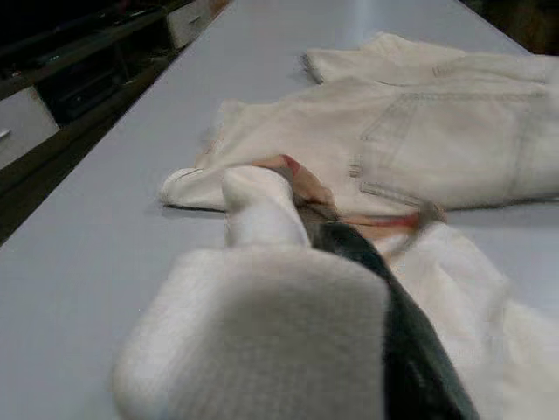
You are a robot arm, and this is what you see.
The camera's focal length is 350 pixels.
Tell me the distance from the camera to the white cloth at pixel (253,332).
73 millimeters.
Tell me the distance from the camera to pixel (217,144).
431 millimeters.
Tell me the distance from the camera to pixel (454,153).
329 millimeters.
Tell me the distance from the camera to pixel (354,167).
363 millimeters.
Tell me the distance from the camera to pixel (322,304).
73 millimeters.
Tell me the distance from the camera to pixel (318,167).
377 millimeters.
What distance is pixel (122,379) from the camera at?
72 millimeters.
